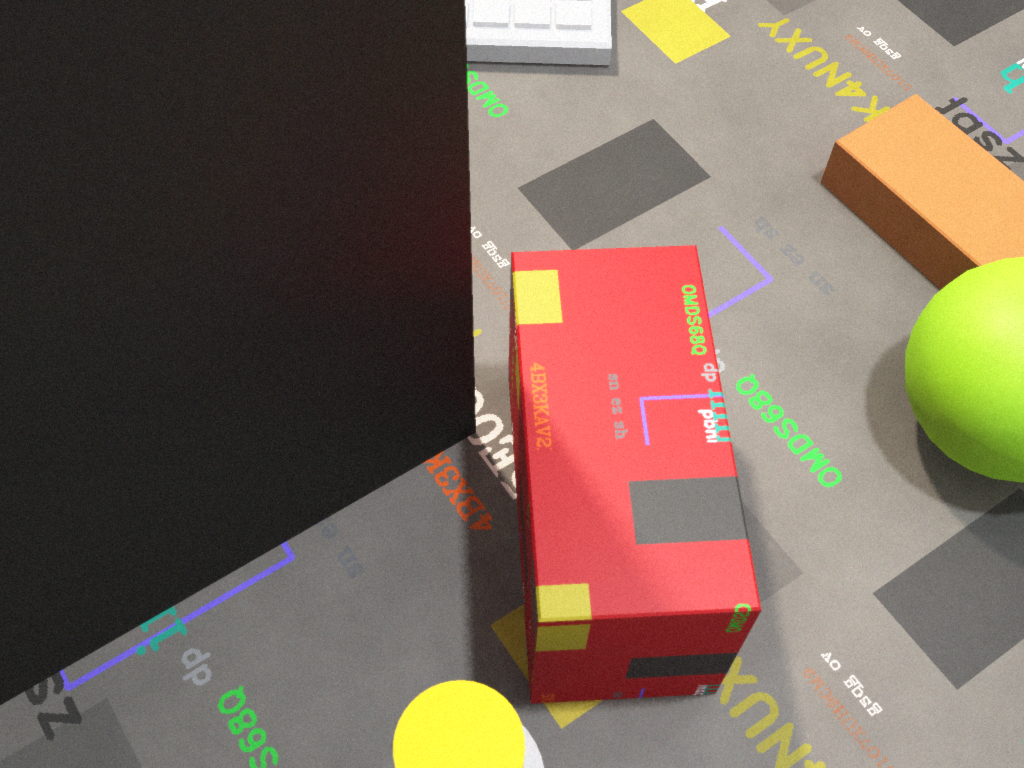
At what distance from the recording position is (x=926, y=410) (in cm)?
41.0

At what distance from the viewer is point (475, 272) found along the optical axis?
1.580 feet

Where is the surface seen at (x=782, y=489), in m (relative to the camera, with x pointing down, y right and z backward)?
(0.039, 0.100, -0.432)

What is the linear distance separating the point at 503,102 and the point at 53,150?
322 mm

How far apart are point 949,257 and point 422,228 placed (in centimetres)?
24.3

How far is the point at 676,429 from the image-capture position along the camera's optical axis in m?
0.35

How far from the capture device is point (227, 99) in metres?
0.25

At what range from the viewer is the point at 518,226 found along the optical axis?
0.49 meters

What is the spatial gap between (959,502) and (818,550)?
58 millimetres

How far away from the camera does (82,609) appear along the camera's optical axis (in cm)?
37.1

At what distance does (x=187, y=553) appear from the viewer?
0.38 meters

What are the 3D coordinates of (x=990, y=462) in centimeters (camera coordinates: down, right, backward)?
(2.7, 16.4, -40.1)

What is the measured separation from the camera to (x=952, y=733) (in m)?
0.39

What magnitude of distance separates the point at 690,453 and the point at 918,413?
116 millimetres

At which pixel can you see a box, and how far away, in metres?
(929, 191), 0.473 metres

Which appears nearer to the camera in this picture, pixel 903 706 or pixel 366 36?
pixel 366 36

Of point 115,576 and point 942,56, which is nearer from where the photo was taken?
point 115,576
